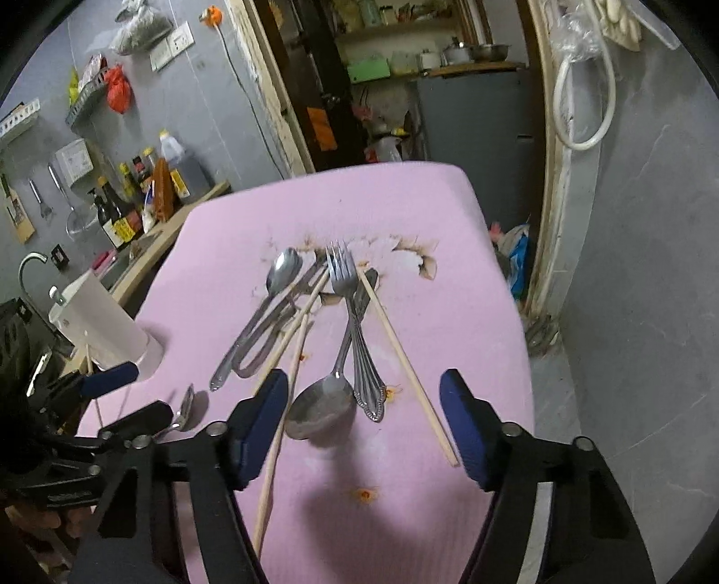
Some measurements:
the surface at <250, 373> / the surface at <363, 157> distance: 146.8 cm
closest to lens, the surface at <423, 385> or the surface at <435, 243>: The surface at <423, 385>
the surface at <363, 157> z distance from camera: 138.2 cm
